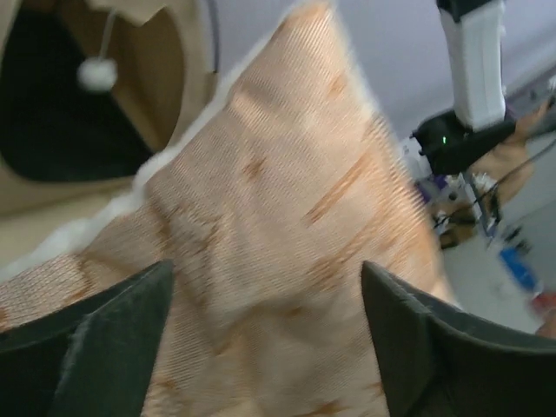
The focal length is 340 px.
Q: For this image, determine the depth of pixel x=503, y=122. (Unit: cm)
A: 50.1 cm
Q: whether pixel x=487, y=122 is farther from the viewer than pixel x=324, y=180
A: Yes
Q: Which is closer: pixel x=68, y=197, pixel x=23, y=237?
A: Pixel x=23, y=237
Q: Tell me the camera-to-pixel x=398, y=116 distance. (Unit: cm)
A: 85.4 cm
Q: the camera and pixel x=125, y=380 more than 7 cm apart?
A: Yes
